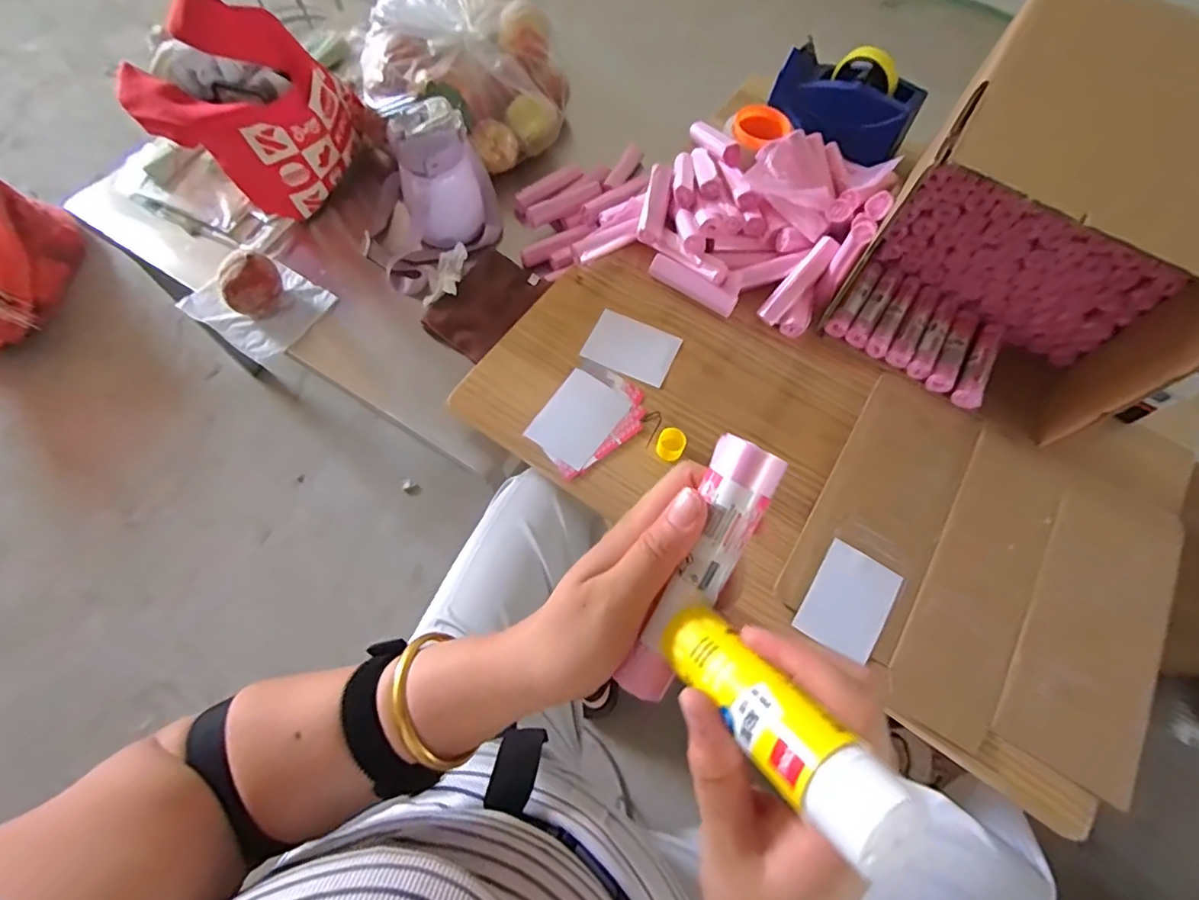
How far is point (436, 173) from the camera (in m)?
0.747
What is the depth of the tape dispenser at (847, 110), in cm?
82.3
